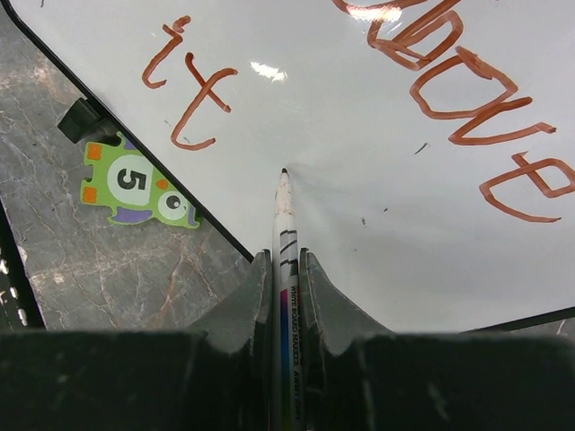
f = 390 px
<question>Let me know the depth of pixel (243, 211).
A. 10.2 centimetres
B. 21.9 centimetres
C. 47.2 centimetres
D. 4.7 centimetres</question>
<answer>B</answer>
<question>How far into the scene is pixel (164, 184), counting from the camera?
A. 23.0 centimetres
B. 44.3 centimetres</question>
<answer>A</answer>
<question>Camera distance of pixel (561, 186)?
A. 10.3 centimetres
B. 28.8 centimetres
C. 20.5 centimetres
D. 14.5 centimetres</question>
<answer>D</answer>
